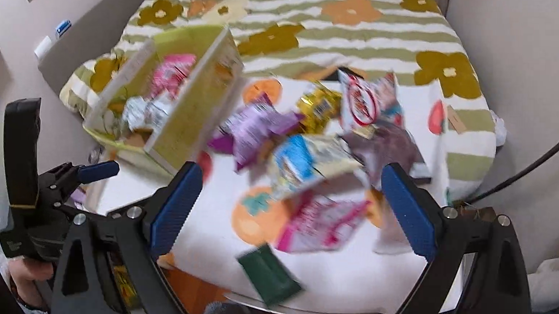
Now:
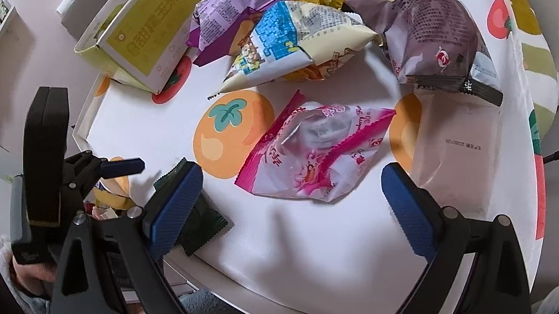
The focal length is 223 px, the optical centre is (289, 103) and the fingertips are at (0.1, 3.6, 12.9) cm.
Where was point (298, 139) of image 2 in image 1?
[321, 220]
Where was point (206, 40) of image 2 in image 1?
[243, 156]
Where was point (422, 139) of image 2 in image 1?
[385, 210]
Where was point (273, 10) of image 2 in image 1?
[297, 144]
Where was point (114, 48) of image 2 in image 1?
[159, 154]
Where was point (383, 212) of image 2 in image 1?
[368, 250]
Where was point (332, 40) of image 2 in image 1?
[336, 167]
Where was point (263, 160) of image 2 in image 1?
[298, 233]
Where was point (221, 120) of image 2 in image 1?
[252, 208]
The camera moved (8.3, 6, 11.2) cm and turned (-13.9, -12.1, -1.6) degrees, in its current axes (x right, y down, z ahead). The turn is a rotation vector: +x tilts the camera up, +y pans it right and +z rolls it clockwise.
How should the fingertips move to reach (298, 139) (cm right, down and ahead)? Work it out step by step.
In image 1: (321, 220)
Lens distortion: large, but it has little effect on this depth
With the camera's turn undone = (321, 220) rotated by (13.9, 12.1, 1.6) degrees = (364, 163)
Shift in x = 364 - 298 = 66 px
Pixels from centre = 364 - 289 = 75 px
Depth = (focal length × move right - pixels from centre × move ahead) / shift = (223 × 8.3 - 75 × 11.2) / 66 = (1850.9 - 840) / 66 = 1010.9 / 66 = 15.3 cm
Right of the camera = (x - centre x) × depth / focal length = (298 - 289) × 15.3 / 223 = 0.6 cm
Down from the camera = (y - centre y) × depth / focal length = (139 - 103) × 15.3 / 223 = 2.5 cm
From the fingertips = (right, down, depth) - fingertips = (0.6, 2.5, 15.3) - (0.1, 3.6, 12.9) = (0.5, -1.1, 2.4) cm
Between the fingers? no
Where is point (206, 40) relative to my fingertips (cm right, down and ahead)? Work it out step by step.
In image 1: (243, 156)
Lens distortion: small
With the camera's turn undone = (243, 156) rotated by (13.9, 12.1, 1.6) degrees = (291, 100)
Shift in x = 291 - 206 = 85 px
Pixels from centre = 291 - 289 = 2 px
Depth = (focal length × move right - pixels from centre × move ahead) / shift = (223 × 8.3 - 2 × 11.2) / 85 = (1850.9 - 22.4) / 85 = 1828.5 / 85 = 21.5 cm
Right of the camera ≈ -8.7 cm
Down from the camera ≈ -6.6 cm
From the fingertips = (right, down, depth) - fingertips = (-8.7, -6.6, 21.5) - (0.1, 3.6, 12.9) = (-8.8, -10.2, 8.6) cm
Between the fingers? no
